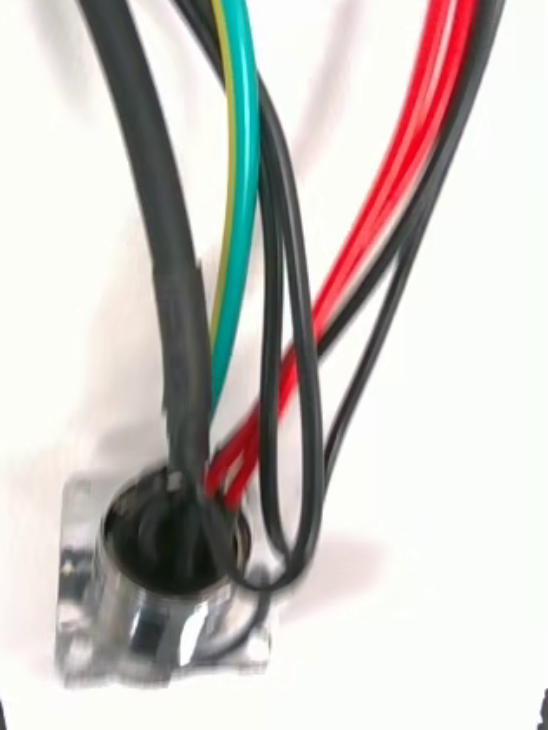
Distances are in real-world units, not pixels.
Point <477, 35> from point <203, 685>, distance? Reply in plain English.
12.4 centimeters
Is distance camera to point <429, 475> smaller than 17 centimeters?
Yep.
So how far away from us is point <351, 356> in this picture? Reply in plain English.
Estimated at 10.8 centimeters.
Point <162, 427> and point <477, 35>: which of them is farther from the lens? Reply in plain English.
Point <162, 427>, it's more distant.
